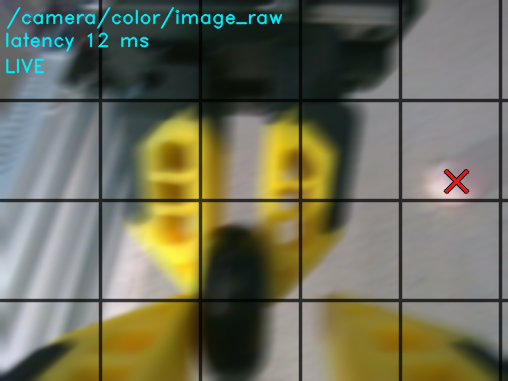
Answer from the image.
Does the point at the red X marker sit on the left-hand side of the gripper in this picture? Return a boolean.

False

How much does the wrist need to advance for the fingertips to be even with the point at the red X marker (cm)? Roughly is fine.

20 centimeters.

